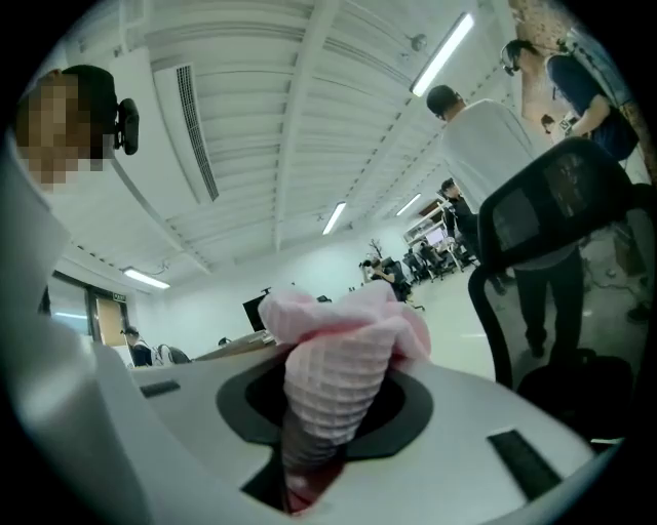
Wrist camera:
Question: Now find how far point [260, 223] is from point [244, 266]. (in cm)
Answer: 140 cm

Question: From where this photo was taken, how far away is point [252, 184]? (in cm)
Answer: 198 cm

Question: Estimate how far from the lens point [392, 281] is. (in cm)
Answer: 264 cm

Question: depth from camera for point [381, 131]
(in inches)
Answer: 79 in

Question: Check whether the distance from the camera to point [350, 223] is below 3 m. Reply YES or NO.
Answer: NO

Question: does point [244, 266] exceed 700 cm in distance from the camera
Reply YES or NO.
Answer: NO

